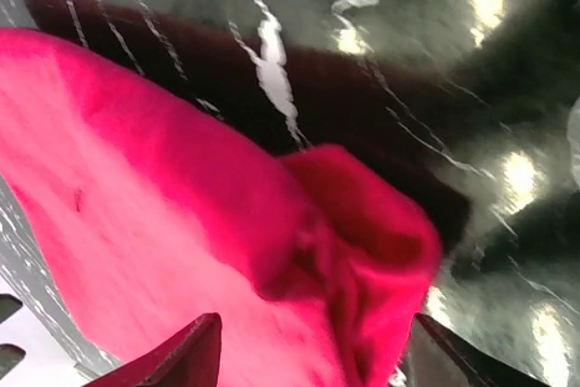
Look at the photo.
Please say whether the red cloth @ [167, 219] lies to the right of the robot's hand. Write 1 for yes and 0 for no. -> 0
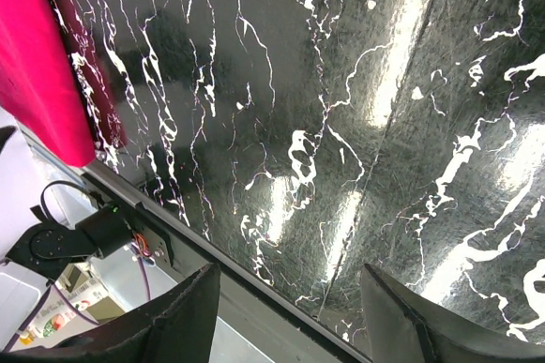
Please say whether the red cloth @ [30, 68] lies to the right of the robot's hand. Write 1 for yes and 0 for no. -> 0
